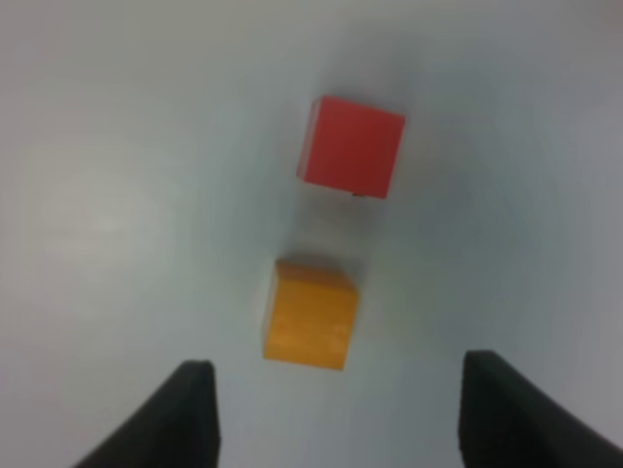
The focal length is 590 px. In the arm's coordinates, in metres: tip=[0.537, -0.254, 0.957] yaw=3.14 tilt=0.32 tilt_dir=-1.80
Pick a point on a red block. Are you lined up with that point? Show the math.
Red block: pixel (351, 138)
Going straight down, the gripper lands at: (277, 260)
Offset right in the image ≈ 0.033 m
Offset up in the image ≈ 0.062 m
Image right, in the arm's axes = (cos(yaw), sin(yaw)) = (cos(3.14), sin(3.14)) = (-1.000, 0.002)
Image up, in the arm's axes = (-sin(yaw), cos(yaw)) = (-0.002, -1.000)
Move = offset right × image right + offset up × image up = 0.033 × (-1.000, 0.002) + 0.062 × (-0.002, -1.000) = (-0.033, -0.062) m
Goal = tip + move = (0.537, -0.254) + (-0.033, -0.062) = (0.504, -0.316) m
Distance to move = √((-0.033)² + (-0.062)²) = 0.070 m
Lined up (within 0.02 m)? 0.070 ≥ 0.02, so no
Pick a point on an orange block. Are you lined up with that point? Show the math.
Orange block: pixel (312, 307)
Going straight down, the gripper lands at: (277, 260)
Offset right in the image ≈ 0.015 m
Offset up in the image ≈ -0.019 m
Image right, in the arm's axes = (cos(yaw), sin(yaw)) = (cos(3.14), sin(3.14)) = (-1.000, 0.002)
Image up, in the arm's axes = (-sin(yaw), cos(yaw)) = (-0.002, -1.000)
Move = offset right × image right + offset up × image up = 0.015 × (-1.000, 0.002) + (-0.019) × (-0.002, -1.000) = (-0.015, 0.019) m
Goal = tip + move = (0.537, -0.254) + (-0.015, 0.019) = (0.522, -0.235) m
Distance to move = √((-0.015)² + 0.019²) = 0.024 m
Lined up (within 0.02 m)? 0.024 ≥ 0.02, so no
